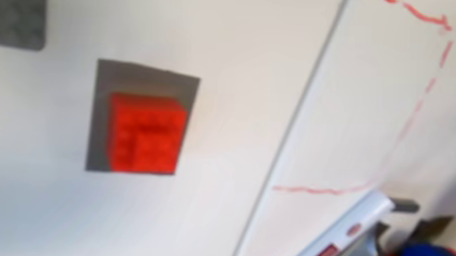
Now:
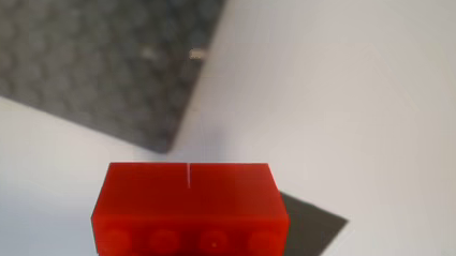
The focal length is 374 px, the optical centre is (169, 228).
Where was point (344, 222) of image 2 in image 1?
[198, 80]
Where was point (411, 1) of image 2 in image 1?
out of view
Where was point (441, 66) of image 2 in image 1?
out of view
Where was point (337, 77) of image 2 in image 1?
out of view
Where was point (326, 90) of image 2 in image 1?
out of view
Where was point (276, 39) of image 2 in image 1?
out of view
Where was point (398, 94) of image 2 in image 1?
out of view
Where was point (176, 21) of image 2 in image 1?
out of view
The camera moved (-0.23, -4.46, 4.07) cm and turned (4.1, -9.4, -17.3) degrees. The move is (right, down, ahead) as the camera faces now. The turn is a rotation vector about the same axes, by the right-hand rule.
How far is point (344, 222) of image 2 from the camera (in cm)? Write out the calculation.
Match in image 1: (198, 80)
Lens distortion: small
With the camera's turn undone = (198, 80) rotated by (-4.1, 9.4, 17.3) degrees = (298, 130)
Parallax in y = 130 - 222 = -92 px
Pixels from centre = 130 - 228 = -98 px
Depth = (focal length * move down - pixels from centre * move ahead) / parallax = (374 * (-4.46) - (-98) * 4.07) / (-92) = (-1668.04 - (-398.86)) / (-92) = -1269.18 / (-92) = 13.8 cm
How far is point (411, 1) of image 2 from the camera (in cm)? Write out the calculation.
Match in image 1: out of view, so can't triangulate
Depth by eye ~ 9.5 cm
